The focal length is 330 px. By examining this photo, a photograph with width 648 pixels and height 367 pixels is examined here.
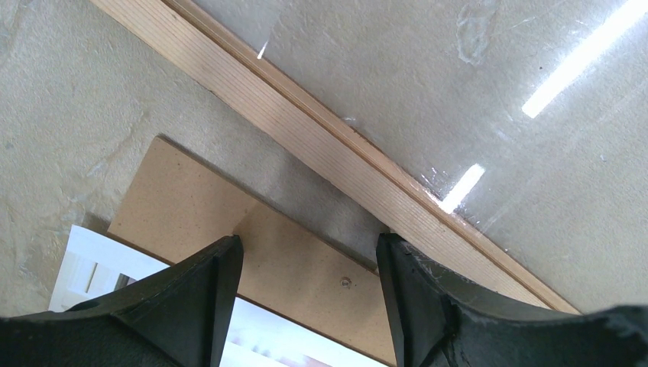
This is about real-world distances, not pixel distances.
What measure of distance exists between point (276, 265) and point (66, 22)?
0.131m

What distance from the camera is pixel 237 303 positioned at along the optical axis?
0.527ft

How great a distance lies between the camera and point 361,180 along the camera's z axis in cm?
12.9

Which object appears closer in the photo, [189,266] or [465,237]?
[189,266]

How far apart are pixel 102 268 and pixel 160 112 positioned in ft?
0.273

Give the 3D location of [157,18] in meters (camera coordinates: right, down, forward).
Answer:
(-0.060, -0.059, 0.114)

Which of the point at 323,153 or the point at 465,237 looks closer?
the point at 323,153

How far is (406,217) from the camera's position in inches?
5.36

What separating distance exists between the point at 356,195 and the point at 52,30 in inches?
5.39

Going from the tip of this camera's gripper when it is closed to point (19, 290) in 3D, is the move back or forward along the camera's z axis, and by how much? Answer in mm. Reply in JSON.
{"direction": "forward", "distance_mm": 22}

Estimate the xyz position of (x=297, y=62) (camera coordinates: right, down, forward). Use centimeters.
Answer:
(-1.2, -4.9, 12.8)

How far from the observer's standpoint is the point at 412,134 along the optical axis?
0.135 meters

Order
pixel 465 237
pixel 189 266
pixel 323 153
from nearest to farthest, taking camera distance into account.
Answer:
pixel 189 266, pixel 323 153, pixel 465 237

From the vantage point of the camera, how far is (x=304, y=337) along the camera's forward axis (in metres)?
0.166

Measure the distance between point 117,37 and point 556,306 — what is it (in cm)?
22.6

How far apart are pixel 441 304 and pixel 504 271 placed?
0.283 feet

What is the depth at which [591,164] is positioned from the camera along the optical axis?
0.136m

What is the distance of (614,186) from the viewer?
5.45 inches

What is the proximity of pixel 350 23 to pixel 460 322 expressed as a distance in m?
0.107

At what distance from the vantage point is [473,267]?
145 mm

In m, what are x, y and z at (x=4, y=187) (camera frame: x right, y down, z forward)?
(-0.151, 0.000, 0.151)

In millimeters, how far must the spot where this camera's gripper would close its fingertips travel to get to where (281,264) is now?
20

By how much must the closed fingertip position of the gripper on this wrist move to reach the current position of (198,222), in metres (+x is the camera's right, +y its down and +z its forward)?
(-0.052, -0.008, 0.002)

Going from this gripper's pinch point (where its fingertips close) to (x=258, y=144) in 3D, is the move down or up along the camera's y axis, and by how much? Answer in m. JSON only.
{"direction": "up", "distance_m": 0.043}

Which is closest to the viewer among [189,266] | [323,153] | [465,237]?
[189,266]

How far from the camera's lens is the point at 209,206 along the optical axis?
14.8cm

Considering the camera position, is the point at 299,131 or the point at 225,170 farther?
the point at 225,170
